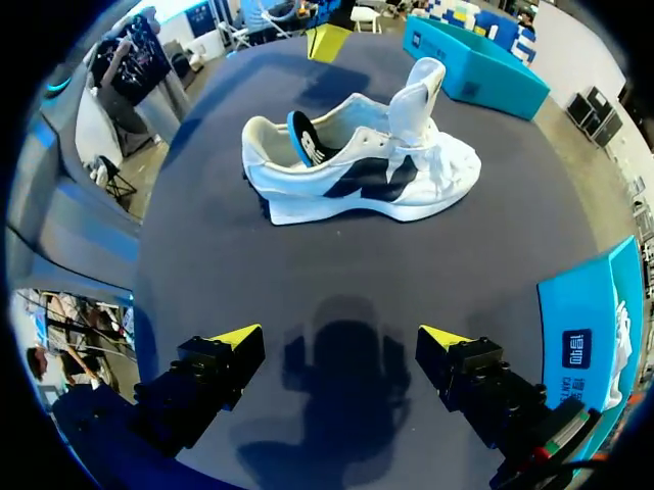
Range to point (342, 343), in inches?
8.4 inches
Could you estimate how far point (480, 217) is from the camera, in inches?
10.0 inches
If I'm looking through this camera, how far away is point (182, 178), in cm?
29.5 centimetres
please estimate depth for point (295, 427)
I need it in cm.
18.2 centimetres
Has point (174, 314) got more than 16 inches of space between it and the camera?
no
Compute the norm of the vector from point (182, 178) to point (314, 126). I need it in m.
0.278 metres
